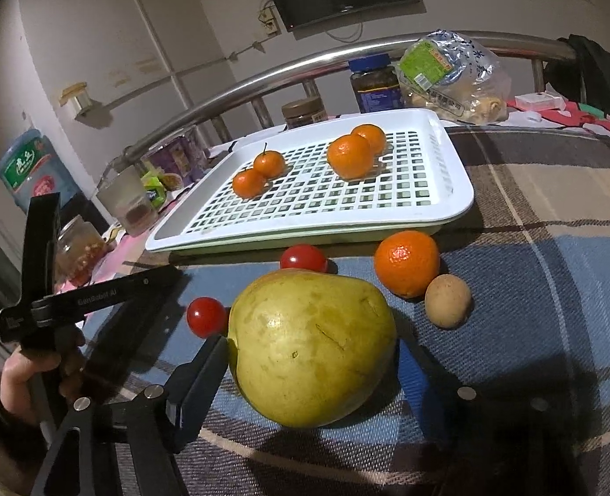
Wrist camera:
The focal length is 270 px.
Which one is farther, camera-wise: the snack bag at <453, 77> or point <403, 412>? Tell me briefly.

The snack bag at <453, 77>, it's more distant.

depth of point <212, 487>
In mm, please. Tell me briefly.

Roughly 94 millimetres from the viewpoint.

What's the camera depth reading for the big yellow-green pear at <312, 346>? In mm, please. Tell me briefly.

84 millimetres or so.

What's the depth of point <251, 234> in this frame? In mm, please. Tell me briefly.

195 millimetres or so.

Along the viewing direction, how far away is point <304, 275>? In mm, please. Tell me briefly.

Maybe 108 millimetres.

